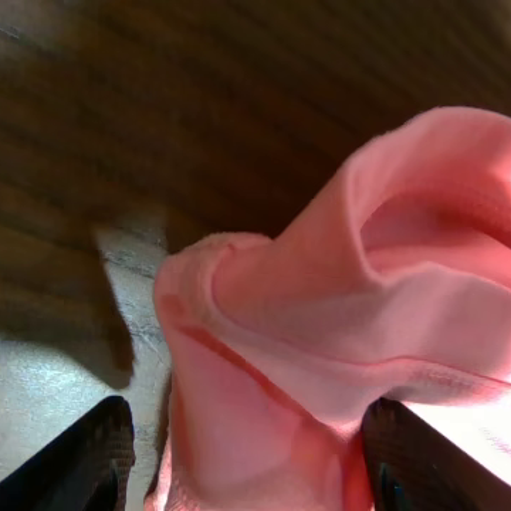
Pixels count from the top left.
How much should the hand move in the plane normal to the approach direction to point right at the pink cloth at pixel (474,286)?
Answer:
right 1.9 in; up 0.9 in
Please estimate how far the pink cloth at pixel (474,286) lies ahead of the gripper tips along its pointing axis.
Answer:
0.5 in
